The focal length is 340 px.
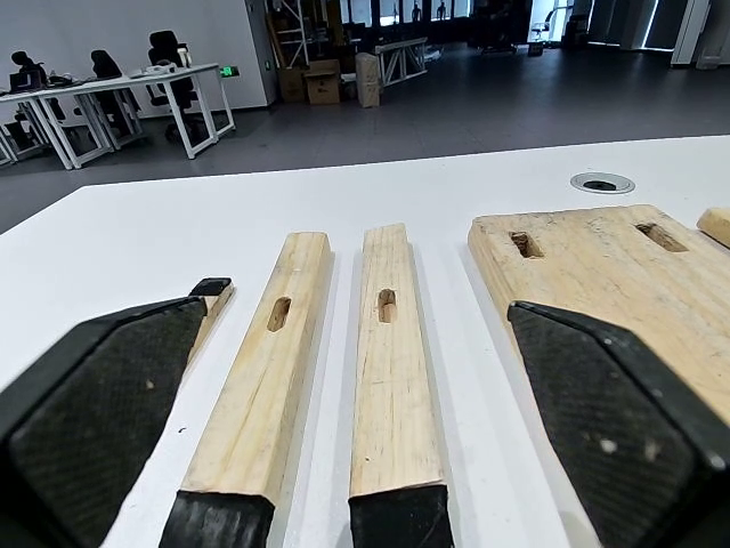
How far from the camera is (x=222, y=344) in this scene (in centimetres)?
22.3

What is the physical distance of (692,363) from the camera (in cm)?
15.0

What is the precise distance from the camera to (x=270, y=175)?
0.477 m

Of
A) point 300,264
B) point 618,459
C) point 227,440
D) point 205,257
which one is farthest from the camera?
point 205,257

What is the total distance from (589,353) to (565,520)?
0.106 metres

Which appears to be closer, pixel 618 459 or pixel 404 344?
pixel 618 459

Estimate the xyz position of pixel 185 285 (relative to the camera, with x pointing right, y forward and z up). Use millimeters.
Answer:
(-146, 282, 5)

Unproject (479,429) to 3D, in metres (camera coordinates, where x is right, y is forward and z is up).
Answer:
(0.054, 0.162, -0.064)

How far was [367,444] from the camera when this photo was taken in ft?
0.431

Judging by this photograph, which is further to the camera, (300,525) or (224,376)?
(224,376)

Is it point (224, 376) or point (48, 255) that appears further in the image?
point (48, 255)

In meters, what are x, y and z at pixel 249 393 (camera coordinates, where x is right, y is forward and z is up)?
(-0.051, 0.153, -0.045)

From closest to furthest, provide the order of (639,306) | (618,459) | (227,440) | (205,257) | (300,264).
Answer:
(618,459)
(227,440)
(639,306)
(300,264)
(205,257)

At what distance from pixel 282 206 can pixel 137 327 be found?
34.4 cm

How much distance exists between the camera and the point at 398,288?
0.700 ft

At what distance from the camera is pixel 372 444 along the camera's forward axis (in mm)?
131

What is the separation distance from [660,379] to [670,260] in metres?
0.215

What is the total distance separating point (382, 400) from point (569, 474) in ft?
0.287

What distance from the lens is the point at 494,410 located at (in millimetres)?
169

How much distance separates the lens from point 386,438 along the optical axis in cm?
13.3

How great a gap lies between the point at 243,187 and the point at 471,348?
1.211 ft

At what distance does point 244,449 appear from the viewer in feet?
0.431

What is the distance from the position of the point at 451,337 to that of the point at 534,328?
130 millimetres
